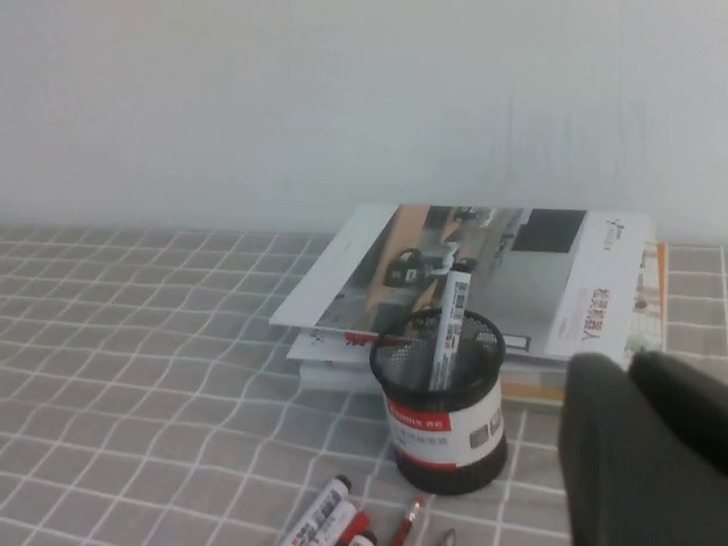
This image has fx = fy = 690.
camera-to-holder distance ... 44.7cm
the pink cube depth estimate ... not visible
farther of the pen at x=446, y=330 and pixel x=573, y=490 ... the pen at x=446, y=330
